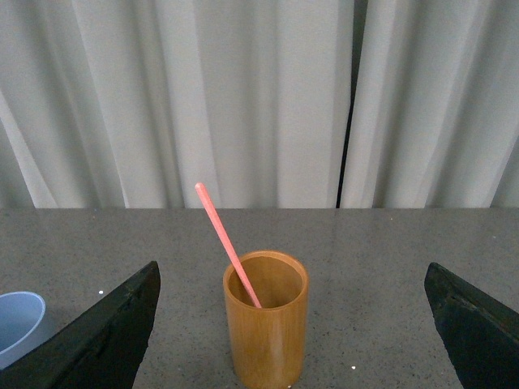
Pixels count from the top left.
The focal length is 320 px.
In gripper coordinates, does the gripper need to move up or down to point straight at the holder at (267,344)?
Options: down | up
down
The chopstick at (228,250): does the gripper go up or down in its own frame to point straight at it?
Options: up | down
down
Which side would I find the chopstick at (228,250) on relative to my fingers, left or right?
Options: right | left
left
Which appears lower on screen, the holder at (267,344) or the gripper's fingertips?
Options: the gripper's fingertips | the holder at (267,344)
the holder at (267,344)
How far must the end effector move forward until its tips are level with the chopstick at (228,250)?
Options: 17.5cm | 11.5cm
17.5cm
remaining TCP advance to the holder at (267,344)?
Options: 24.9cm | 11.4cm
11.4cm
